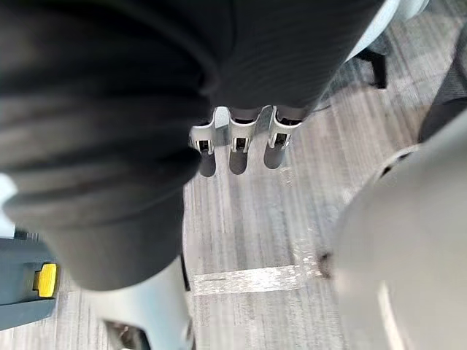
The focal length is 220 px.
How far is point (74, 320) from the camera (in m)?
0.825
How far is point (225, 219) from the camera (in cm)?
65.9
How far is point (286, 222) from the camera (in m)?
0.582
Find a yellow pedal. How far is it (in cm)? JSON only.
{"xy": [46, 278], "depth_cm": 83.3}
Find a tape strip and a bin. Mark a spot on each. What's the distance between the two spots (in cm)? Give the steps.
Tape strip: pixel (248, 278), depth: about 59.2 cm
Bin: pixel (16, 295), depth: about 74.3 cm
Offset across the image: about 79.8 cm
Depth offset = 74.3 - 59.2 = 15.1 cm
Total distance = sqrt(offset across the image^2 + depth offset^2) = sqrt(79.8^2 + 15.1^2) = 81.2 cm
